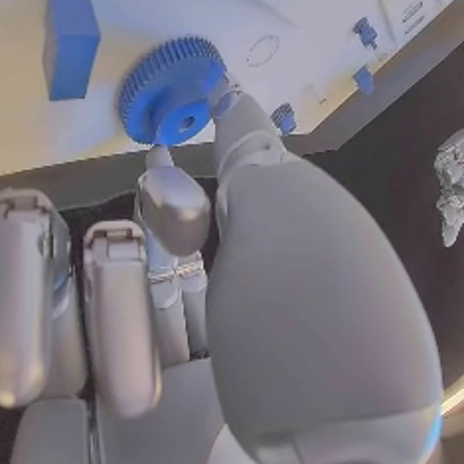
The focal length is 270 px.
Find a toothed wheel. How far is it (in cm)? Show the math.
Pixel: (172, 93)
Edges: (128, 136), (216, 48)
Apparent span = √((216 − 128)² + (136 − 48)²) = 124 px
Real span ≈ 5.7 cm
Distance from the camera = focal length × real span / apparent span = 270 × 5.7 / 124 = 12.4 cm
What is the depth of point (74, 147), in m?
0.130
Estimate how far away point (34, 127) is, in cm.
10.2
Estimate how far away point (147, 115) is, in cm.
12.4
